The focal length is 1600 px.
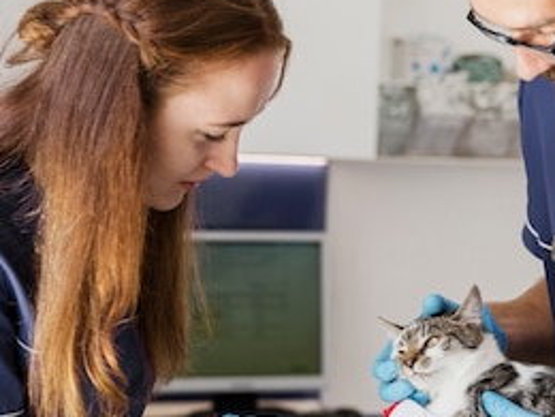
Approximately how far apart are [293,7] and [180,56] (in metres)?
1.66

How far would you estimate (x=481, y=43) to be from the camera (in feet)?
11.7

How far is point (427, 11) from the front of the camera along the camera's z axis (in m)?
3.58

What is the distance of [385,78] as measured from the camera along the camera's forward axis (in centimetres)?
352

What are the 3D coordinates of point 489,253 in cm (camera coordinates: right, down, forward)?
(51, 11, 379)

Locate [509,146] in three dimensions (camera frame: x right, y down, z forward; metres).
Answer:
(0.52, -0.14, 3.61)

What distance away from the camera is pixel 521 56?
1.73m

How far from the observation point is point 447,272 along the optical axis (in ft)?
12.3

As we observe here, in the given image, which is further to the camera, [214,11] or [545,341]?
[545,341]

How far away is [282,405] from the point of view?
11.8 feet

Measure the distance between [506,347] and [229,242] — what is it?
1.57 metres

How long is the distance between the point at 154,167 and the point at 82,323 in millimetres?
216

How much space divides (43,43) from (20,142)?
11cm

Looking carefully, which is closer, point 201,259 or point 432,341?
point 432,341

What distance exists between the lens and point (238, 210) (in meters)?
3.69

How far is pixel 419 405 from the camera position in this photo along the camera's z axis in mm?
1776

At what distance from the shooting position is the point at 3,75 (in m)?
3.05

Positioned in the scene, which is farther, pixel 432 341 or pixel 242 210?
pixel 242 210

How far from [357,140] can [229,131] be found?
163cm

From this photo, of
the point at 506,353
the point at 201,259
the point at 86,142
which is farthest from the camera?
the point at 201,259

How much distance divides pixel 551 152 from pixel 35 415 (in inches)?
31.1

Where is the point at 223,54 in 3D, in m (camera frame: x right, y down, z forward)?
(-0.06, -0.16, 1.66)

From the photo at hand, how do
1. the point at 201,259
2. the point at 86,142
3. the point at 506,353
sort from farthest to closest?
the point at 201,259 → the point at 506,353 → the point at 86,142
